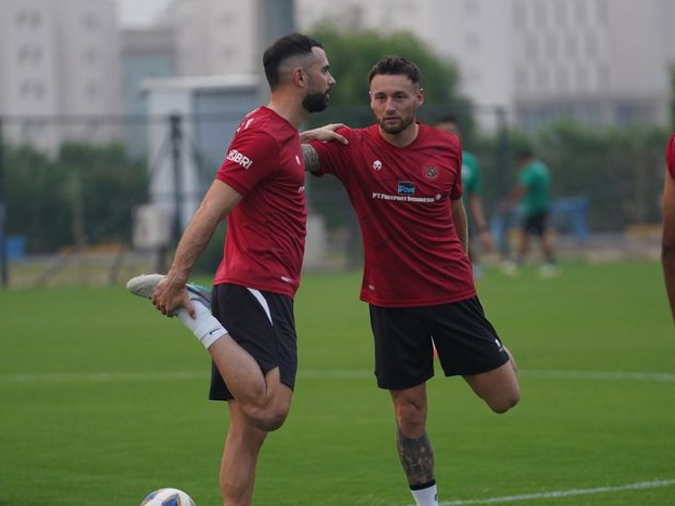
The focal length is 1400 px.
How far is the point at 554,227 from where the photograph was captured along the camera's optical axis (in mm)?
39255

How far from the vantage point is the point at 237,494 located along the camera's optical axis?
21.8 ft

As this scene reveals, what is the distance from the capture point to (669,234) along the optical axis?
215 inches

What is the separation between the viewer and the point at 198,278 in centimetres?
2819

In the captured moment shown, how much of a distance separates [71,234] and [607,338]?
18516 mm

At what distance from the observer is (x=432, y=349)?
7.52 metres

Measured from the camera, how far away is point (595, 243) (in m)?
36.2

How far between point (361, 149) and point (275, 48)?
0.83 m

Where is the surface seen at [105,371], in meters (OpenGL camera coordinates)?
(-2.39, -1.22, -14.42)

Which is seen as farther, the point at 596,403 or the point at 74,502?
the point at 596,403

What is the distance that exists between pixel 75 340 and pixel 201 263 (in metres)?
11.9

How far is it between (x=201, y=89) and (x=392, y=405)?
24846mm

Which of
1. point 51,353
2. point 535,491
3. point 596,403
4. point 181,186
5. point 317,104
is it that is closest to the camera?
point 317,104

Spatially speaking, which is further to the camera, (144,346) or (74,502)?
(144,346)

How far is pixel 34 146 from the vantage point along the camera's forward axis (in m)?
36.9

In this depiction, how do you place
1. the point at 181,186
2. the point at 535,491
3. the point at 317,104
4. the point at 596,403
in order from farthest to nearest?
the point at 181,186 → the point at 596,403 → the point at 535,491 → the point at 317,104

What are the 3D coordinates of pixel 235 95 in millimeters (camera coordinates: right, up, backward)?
(-2567, 3953, -35193)

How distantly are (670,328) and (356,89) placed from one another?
1702 inches

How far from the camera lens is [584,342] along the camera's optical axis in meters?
16.0

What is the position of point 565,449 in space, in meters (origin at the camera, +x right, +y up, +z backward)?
(1.55, -1.34, -9.57)

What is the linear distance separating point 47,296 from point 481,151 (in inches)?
711

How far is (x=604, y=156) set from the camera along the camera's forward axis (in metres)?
36.7

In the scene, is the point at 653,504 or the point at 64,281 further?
the point at 64,281
